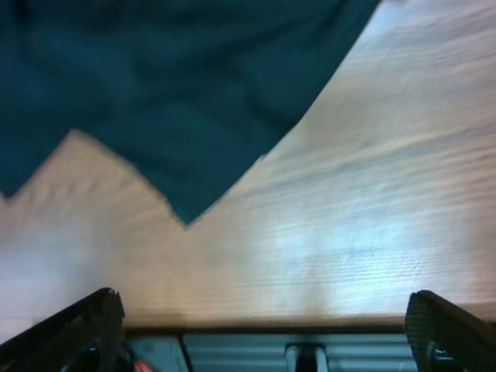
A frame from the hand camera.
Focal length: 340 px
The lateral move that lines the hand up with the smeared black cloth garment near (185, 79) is 3.0 in left.
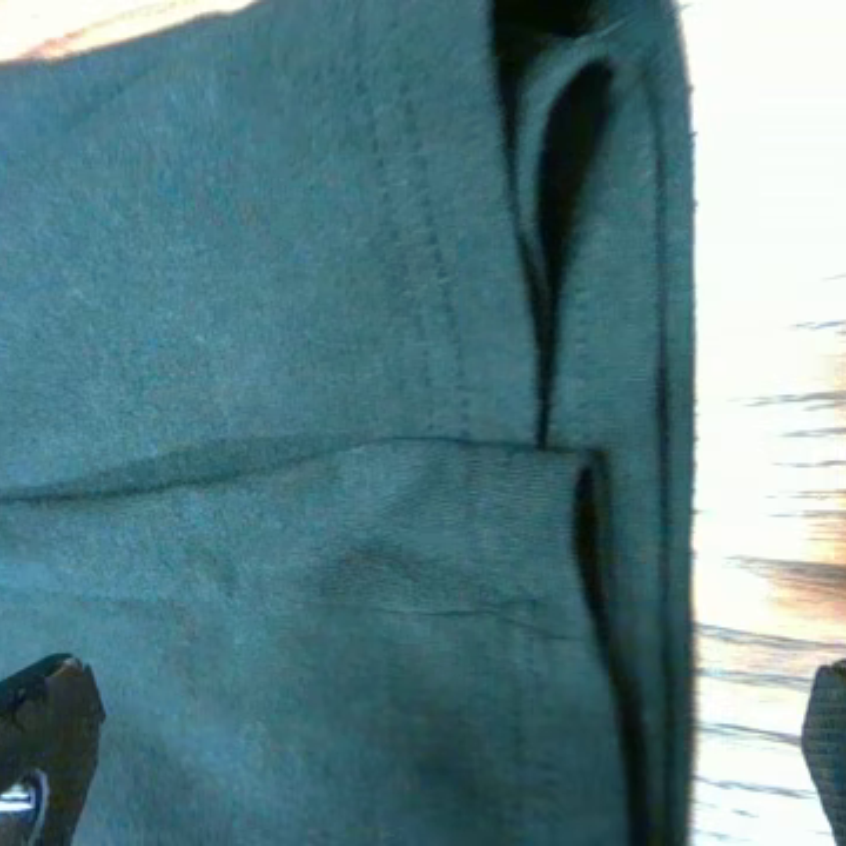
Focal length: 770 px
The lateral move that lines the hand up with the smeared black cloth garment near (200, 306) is 1.9 in left.
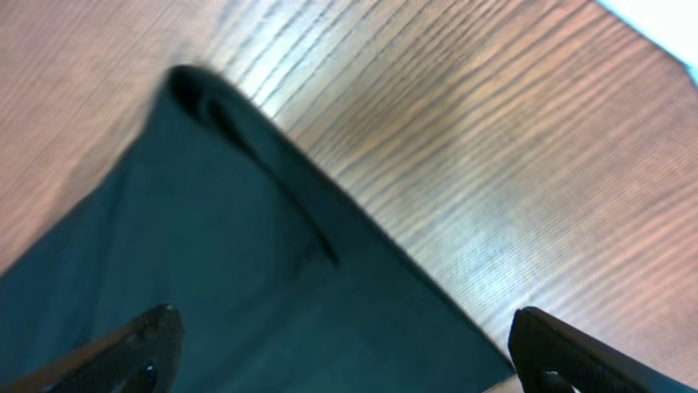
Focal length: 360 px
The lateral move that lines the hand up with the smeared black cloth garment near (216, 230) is 3.6 in left.
